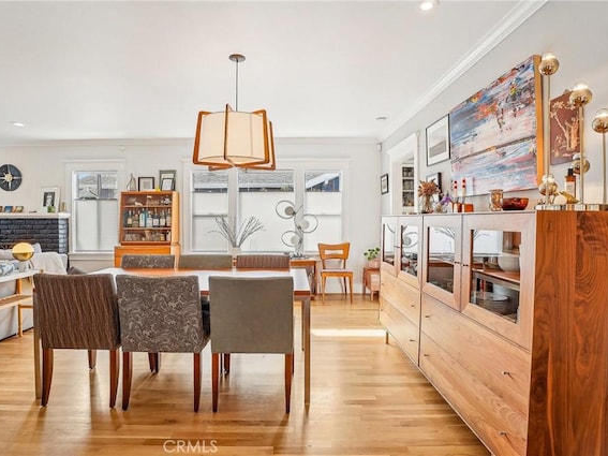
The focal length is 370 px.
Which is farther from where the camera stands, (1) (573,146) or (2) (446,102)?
(2) (446,102)

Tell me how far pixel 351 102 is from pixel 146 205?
3.63 m

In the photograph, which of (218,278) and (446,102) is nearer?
(218,278)

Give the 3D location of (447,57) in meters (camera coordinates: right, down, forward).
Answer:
(1.14, -1.35, 2.97)

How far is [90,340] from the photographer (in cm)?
228

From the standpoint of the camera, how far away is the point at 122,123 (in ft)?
16.3

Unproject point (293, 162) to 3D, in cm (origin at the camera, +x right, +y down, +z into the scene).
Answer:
(-18, -106, 601)

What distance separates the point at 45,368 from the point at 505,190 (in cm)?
322

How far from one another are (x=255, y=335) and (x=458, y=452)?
126cm

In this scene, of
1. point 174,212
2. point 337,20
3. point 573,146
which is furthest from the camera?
point 174,212

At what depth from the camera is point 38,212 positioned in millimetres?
5968

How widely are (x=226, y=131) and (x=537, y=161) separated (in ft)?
6.41

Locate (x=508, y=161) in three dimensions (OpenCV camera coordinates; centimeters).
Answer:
(134, -44, 247)

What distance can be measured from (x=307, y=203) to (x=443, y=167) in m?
2.83

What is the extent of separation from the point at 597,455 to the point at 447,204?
5.77 ft

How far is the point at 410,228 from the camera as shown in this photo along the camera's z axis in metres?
2.98

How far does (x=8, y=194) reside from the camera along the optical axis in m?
6.09

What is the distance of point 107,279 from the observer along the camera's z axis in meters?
2.24

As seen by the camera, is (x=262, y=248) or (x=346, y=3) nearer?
(x=346, y=3)

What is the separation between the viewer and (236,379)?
2.81 meters

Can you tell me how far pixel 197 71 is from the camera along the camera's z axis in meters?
3.17

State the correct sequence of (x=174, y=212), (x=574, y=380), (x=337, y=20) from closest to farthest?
1. (x=574, y=380)
2. (x=337, y=20)
3. (x=174, y=212)

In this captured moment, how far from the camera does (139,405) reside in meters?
2.40
